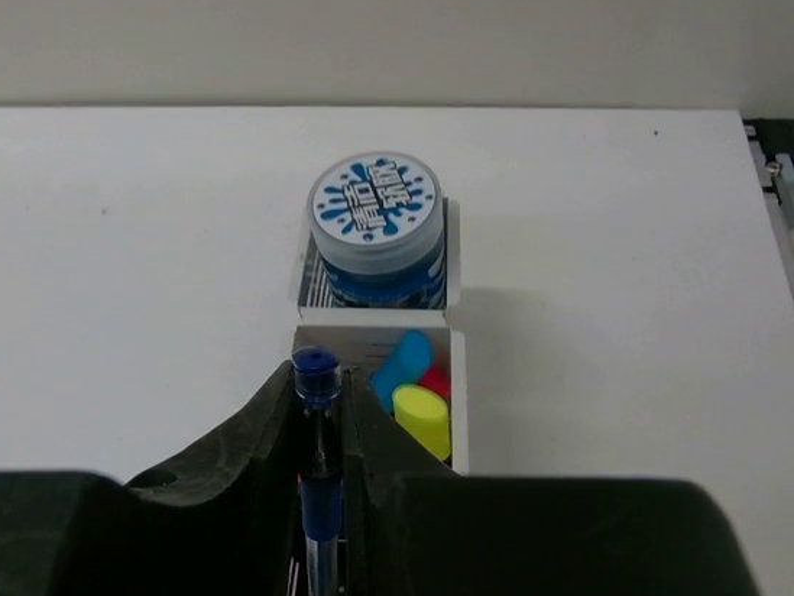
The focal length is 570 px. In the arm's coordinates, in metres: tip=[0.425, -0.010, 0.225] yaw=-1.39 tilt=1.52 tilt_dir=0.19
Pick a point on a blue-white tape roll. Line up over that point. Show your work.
Blue-white tape roll: pixel (375, 220)
Spot straight below the gripper: (386, 562)
Error right in the image: about 0.011 m
Error up in the image: about 0.113 m
Image right, in the arm's axes = (cos(yaw), sin(yaw)) = (cos(-1.39), sin(-1.39)) = (0.180, -0.984)
Image up, in the arm's axes = (-sin(yaw), cos(yaw)) = (0.984, 0.180)
Move = error right * image right + error up * image up = 0.011 * (0.180, -0.984) + 0.113 * (0.984, 0.180) = (0.113, 0.010) m
Goal = tip + move = (0.425, -0.010) + (0.113, 0.010) = (0.538, 0.000) m
Length of the move = sqrt(0.113^2 + 0.010^2) = 0.113 m
Lined up before the move (within 0.02 m)? 0.113 >= 0.02, so no
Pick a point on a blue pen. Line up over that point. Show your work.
Blue pen: pixel (321, 518)
Spot straight below the gripper: (386, 562)
Error right in the image: about 0.000 m
Error up in the image: about -0.034 m (as if seen from straight overhead; perspective puts the point's pixel above the landing spot)
Image right, in the arm's axes = (cos(yaw), sin(yaw)) = (cos(-1.39), sin(-1.39)) = (0.180, -0.984)
Image up, in the arm's axes = (-sin(yaw), cos(yaw)) = (0.984, 0.180)
Move = error right * image right + error up * image up = 0.000 * (0.180, -0.984) + (-0.034) * (0.984, 0.180) = (-0.033, -0.006) m
Goal = tip + move = (0.425, -0.010) + (-0.033, -0.006) = (0.392, -0.016) m
Length of the move = sqrt((-0.033)^2 + (-0.006)^2) = 0.034 m
Lined up before the move (within 0.02 m)? 0.034 >= 0.02, so no
